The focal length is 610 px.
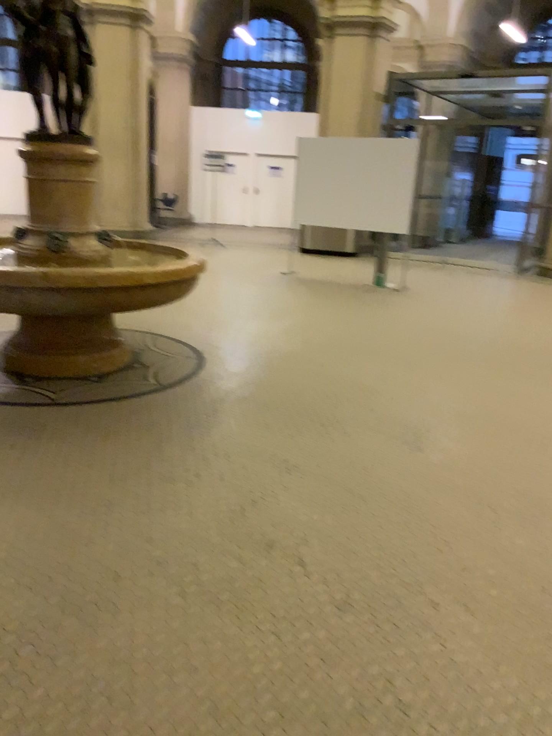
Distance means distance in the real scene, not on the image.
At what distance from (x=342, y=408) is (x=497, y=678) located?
2173mm

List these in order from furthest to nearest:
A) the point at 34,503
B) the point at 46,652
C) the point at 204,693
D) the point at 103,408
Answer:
the point at 103,408, the point at 34,503, the point at 46,652, the point at 204,693

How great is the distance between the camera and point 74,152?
4.00m

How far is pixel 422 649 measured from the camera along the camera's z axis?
1.88 m

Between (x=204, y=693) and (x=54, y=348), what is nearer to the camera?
(x=204, y=693)

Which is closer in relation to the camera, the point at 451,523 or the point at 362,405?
the point at 451,523

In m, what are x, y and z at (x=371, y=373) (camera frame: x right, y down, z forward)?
(0.72, 0.10, 4.57)

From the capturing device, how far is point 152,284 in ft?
12.4

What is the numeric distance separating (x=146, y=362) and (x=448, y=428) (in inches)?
85.6

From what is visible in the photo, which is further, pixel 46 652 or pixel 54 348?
pixel 54 348

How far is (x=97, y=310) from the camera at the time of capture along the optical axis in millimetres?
3730

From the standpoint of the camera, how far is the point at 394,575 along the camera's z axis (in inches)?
87.8

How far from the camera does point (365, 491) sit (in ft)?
9.26

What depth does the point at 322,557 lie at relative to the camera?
231cm

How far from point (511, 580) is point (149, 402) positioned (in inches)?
91.9

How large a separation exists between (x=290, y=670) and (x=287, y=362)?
306 cm

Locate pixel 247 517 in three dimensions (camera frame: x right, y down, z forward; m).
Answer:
(-0.12, 0.66, 2.55)

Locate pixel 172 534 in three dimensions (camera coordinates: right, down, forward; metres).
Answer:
(-0.40, 0.68, 2.39)

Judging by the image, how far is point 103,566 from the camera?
7.15ft

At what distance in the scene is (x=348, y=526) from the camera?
2.53 meters

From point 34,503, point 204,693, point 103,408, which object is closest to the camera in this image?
point 204,693

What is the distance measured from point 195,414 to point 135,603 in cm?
172

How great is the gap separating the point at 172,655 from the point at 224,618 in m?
0.22
